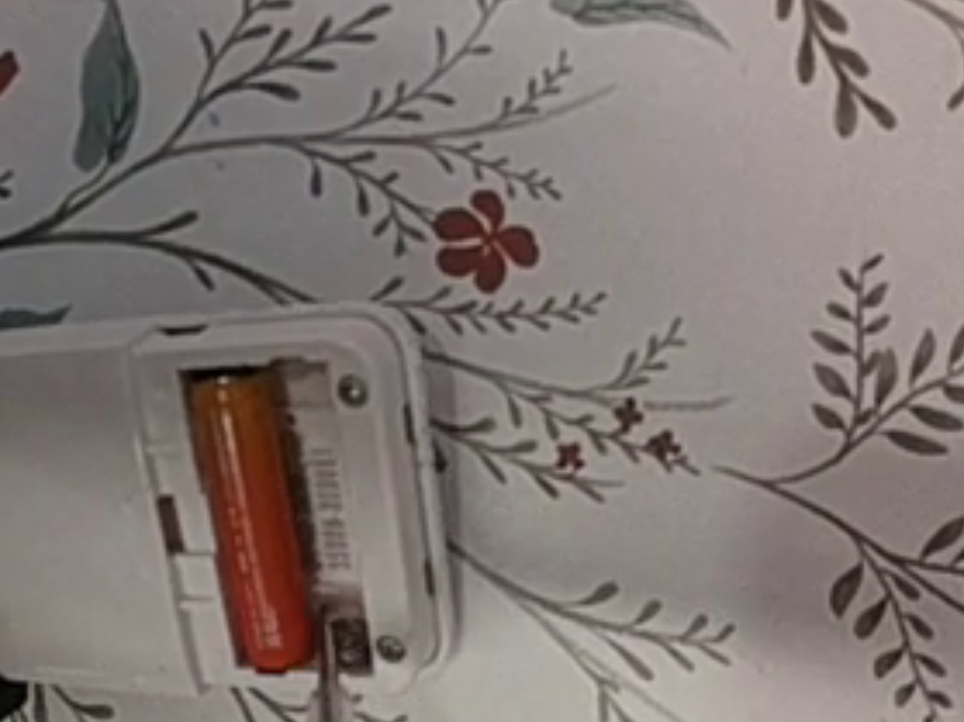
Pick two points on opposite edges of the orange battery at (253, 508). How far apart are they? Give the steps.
True size ~ 4.2 cm
Endpoints: (227, 375), (285, 670)
Apparent size = sqrt((285 - 227)**2 + (670 - 375)**2) = 301 px
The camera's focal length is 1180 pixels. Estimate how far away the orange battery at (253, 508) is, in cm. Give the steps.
Depth = focal length * true size / apparent size = 1180 * 4.2 / 301 = 16.5 cm
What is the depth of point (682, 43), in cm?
14.7
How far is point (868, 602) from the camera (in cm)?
14.6
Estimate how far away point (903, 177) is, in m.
0.138
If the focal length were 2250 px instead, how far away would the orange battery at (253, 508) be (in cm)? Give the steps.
Depth = focal length * true size / apparent size = 2250 * 4.2 / 301 = 31.4 cm
